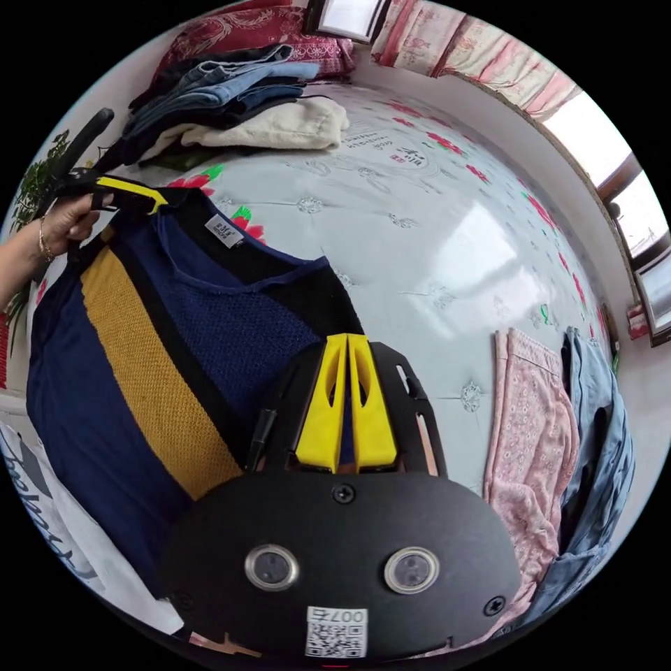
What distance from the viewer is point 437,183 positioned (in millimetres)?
293

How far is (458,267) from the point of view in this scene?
236 millimetres

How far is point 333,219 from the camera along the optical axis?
0.221 metres

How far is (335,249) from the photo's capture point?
20.9 centimetres

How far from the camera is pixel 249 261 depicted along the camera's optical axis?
0.185m

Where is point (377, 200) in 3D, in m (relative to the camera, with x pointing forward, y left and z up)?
(0.243, -0.061, 0.212)

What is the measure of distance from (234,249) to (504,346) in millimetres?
363

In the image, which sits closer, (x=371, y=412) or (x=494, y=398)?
(x=371, y=412)

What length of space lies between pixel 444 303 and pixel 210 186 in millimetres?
384

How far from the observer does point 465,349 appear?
20.7cm

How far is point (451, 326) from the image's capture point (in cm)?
21.0

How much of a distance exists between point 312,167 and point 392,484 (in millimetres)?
389

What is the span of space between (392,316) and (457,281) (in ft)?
0.403

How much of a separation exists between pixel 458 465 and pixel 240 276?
317mm

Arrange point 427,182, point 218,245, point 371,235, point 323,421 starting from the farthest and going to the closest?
point 427,182
point 371,235
point 218,245
point 323,421

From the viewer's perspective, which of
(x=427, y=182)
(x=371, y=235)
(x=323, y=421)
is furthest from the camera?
(x=427, y=182)

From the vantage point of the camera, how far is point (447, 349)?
202 millimetres

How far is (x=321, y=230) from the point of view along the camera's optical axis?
213 mm

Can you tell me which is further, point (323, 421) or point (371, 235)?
point (371, 235)

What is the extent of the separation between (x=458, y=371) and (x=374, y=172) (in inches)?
13.61

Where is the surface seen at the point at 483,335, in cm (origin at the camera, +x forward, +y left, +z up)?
(21.7, -19.5, 1.0)

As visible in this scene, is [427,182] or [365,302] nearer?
[365,302]

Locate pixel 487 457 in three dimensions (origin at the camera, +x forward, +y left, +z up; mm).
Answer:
(180, -194, -146)
